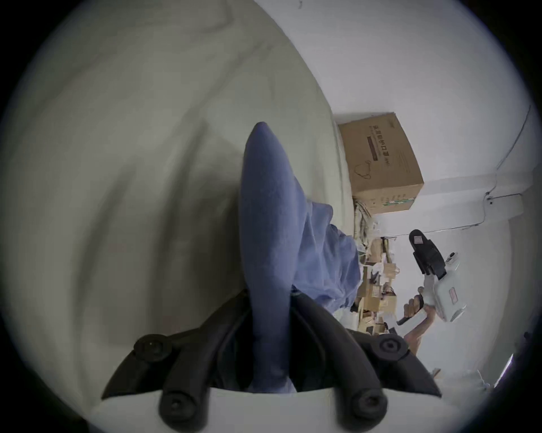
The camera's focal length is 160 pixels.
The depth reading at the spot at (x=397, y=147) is 777 mm.
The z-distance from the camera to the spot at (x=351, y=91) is 746 mm.
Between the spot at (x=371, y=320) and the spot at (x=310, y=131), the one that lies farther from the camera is the spot at (x=371, y=320).
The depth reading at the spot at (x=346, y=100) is 825 mm.
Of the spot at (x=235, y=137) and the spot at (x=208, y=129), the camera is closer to the spot at (x=208, y=129).
